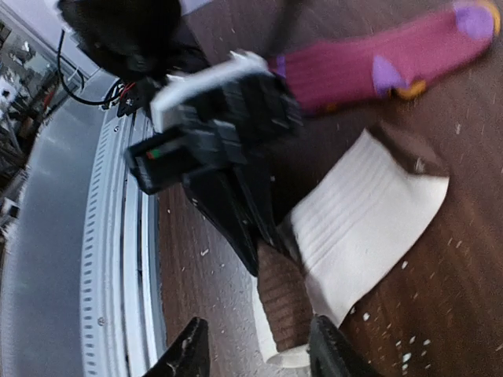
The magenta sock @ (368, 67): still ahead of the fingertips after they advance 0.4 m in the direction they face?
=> no
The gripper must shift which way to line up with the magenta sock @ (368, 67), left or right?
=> right
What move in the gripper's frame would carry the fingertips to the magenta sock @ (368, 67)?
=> 0.100 m right / 0.103 m up / 0.171 m forward
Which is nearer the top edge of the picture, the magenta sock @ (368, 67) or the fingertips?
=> the magenta sock @ (368, 67)
